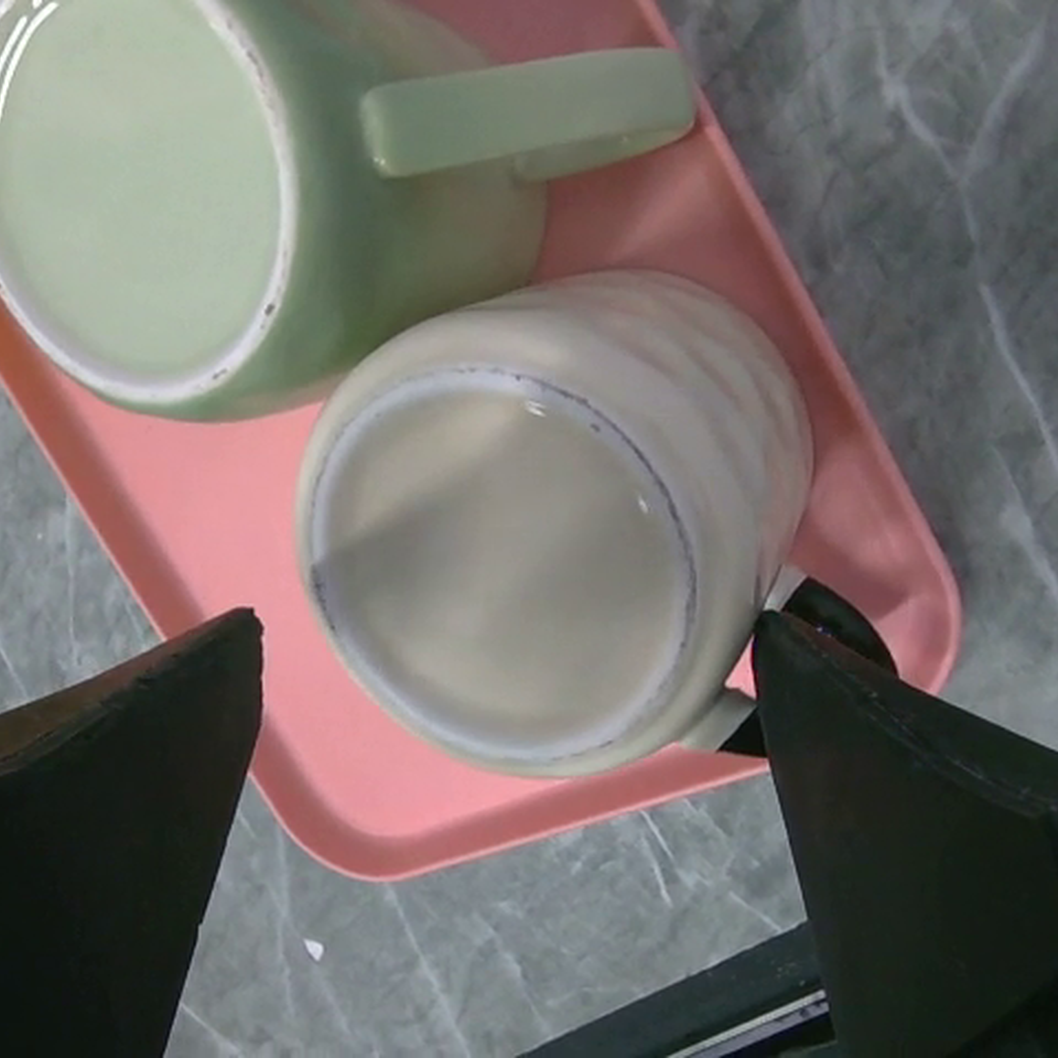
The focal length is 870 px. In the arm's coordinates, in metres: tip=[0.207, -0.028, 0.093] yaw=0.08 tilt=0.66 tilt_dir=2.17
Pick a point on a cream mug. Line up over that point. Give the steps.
Cream mug: at (510, 563)
Where the gripper would land: (505, 631)
Offset right in the picture ≈ 0.004 m
Offset up in the picture ≈ 0.016 m
Picture right, in the arm's axes = (cos(yaw), sin(yaw)) = (cos(0.08), sin(0.08)) = (0.997, 0.080)
Picture up, in the arm's axes = (-sin(yaw), cos(yaw)) = (-0.080, 0.997)
Move = offset right · picture right + offset up · picture up = 0.004 · (0.997, 0.080) + 0.016 · (-0.080, 0.997) = (0.003, 0.016) m
Target = tip + move = (0.207, -0.028) + (0.003, 0.016) = (0.210, -0.012) m
Distance to move = √(0.003² + 0.016²) = 0.016 m
Lined up already (within 0.02 m)? 0.016 < 0.02, so yes
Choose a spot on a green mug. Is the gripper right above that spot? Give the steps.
Green mug: at (146, 199)
Where the gripper would land: (505, 631)
Offset right in the picture ≈ -0.060 m
Offset up in the picture ≈ 0.071 m
Picture right, in the arm's axes = (cos(yaw), sin(yaw)) = (cos(0.08), sin(0.08)) = (0.997, 0.080)
Picture up, in the arm's axes = (-sin(yaw), cos(yaw)) = (-0.080, 0.997)
Move = offset right · picture right + offset up · picture up = -0.060 · (0.997, 0.080) + 0.071 · (-0.080, 0.997) = (-0.066, 0.066) m
Target = tip + move = (0.207, -0.028) + (-0.066, 0.066) = (0.141, 0.038) m
Distance to move = √((-0.066)² + 0.066²) = 0.093 m
Lined up (within 0.02 m)? 0.093 ≥ 0.02, so no
